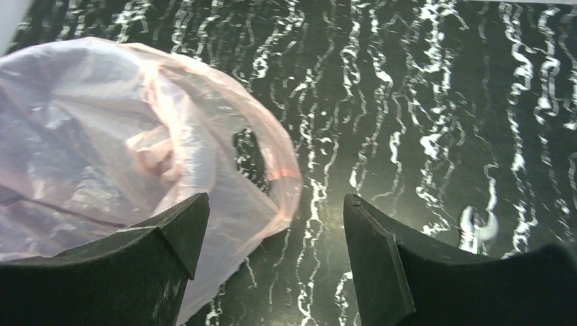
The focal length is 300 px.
Q: How far into the scene is the surface at (x=19, y=21), counting from the camera?
A: 0.647 meters from the camera.
Q: How far into the scene is the surface at (x=488, y=299), counting from the camera?
A: 0.048 meters from the camera.
Q: How far into the scene is the surface at (x=341, y=201), counting from the camera?
A: 0.448 meters from the camera.
Q: How far into the scene is the surface at (x=530, y=219), counting from the camera?
A: 0.409 meters from the camera.
Q: How far into the scene is the surface at (x=309, y=202), counting from the camera?
A: 0.453 meters from the camera.
